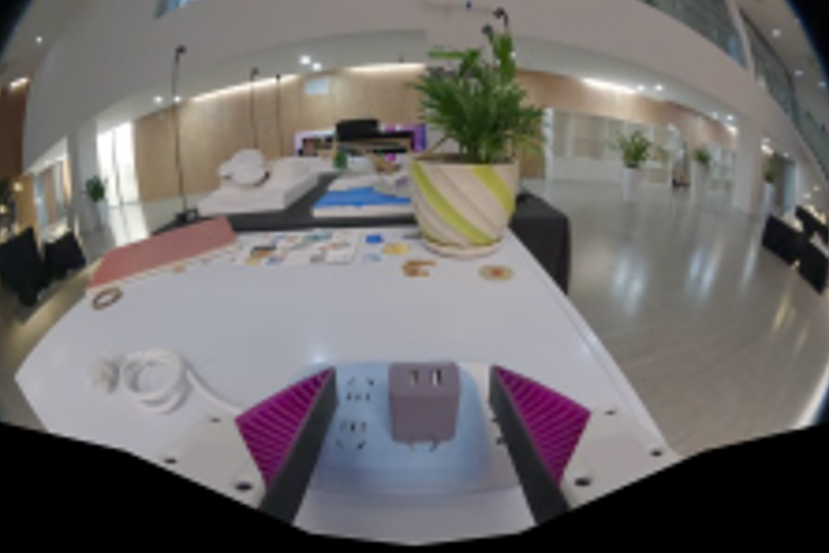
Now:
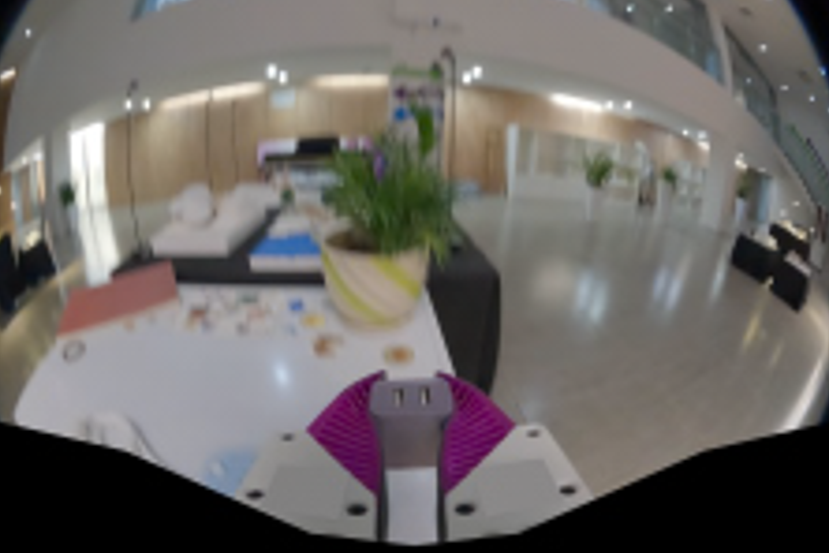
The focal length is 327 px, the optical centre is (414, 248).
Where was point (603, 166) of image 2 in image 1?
[640, 145]
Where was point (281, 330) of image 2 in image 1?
[363, 258]
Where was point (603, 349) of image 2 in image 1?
[651, 321]
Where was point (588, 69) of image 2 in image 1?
[618, 50]
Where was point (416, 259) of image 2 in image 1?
[512, 173]
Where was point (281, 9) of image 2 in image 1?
out of view
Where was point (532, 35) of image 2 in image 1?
[562, 17]
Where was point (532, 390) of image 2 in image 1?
hidden
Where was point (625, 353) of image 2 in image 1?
[672, 325]
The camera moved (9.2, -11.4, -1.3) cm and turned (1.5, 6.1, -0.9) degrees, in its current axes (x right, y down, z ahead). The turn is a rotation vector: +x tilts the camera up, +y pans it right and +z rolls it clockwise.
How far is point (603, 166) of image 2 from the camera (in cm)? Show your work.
Match in image 1: (640, 145)
Lens distortion: too large to triangulate
Depth ≈ 418.3 cm
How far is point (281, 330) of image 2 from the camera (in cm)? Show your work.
Match in image 1: (363, 258)
Lens distortion: too large to triangulate
Depth ≈ 52.1 cm
